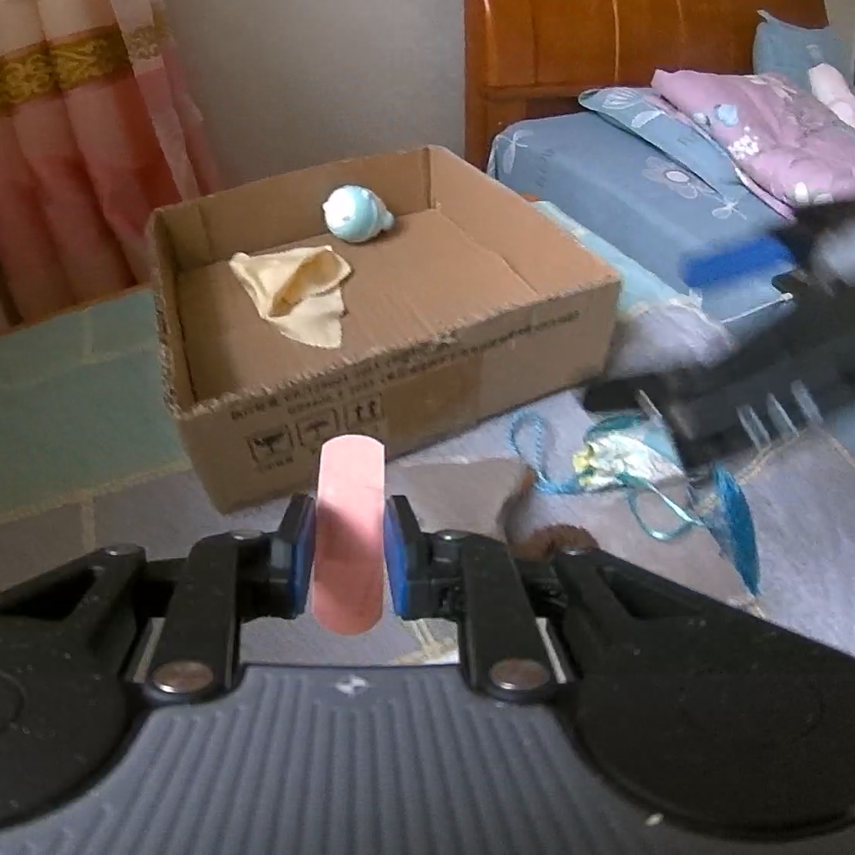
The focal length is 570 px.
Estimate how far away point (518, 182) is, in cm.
106.1
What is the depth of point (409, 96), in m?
1.17
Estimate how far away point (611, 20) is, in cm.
102.3
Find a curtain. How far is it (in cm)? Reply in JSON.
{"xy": [51, 72], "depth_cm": 54.2}
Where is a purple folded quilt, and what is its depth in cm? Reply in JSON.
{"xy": [803, 126], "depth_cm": 81.4}
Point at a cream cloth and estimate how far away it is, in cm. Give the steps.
Location: (298, 288)
Edges: (239, 284), (342, 299)
Apparent size = sqrt((342 - 239)^2 + (299 - 284)^2) = 104 px
Real size: about 7.8 cm
Depth = focal length * real size / apparent size = 570 * 7.8 / 104 = 42.8 cm
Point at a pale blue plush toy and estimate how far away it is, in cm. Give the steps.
Location: (355, 213)
Edges: (335, 189), (373, 240)
Apparent size = sqrt((373 - 335)^2 + (240 - 189)^2) = 64 px
Real size: about 5.2 cm
Depth = focal length * real size / apparent size = 570 * 5.2 / 64 = 46.3 cm
